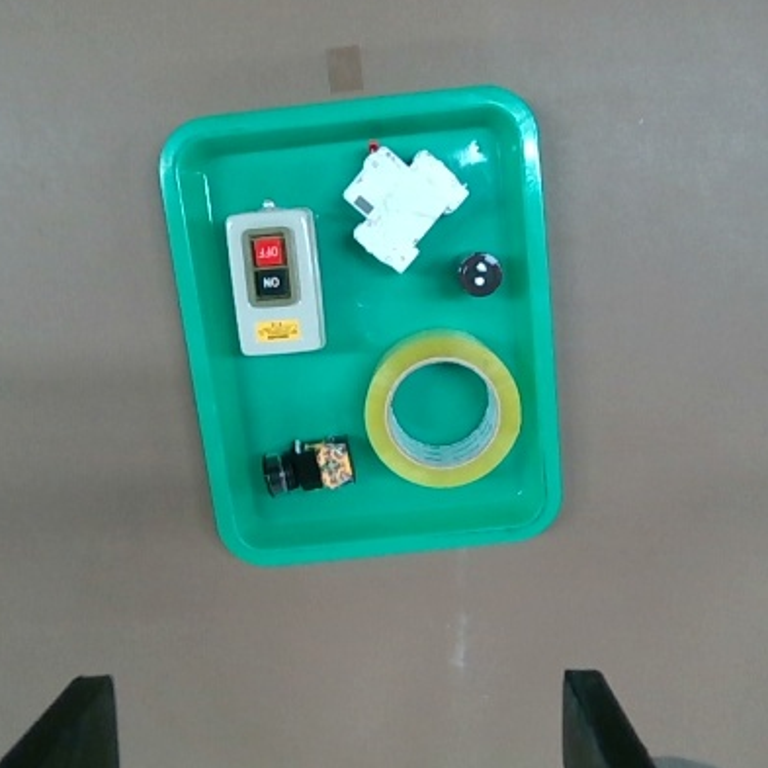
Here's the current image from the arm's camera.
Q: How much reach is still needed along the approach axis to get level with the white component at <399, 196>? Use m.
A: 0.369m
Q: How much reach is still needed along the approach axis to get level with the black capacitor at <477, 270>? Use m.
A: 0.360m
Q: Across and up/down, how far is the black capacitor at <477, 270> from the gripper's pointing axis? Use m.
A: 0.068m to the right and 0.120m up
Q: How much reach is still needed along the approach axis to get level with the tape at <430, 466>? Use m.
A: 0.385m
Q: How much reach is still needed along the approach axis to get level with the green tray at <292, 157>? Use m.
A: 0.396m
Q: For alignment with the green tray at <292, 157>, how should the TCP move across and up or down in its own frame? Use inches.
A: 2.4in to the left and 8.0in up
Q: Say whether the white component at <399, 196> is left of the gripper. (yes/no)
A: No
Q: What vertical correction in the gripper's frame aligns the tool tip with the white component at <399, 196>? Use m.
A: 0.170m up
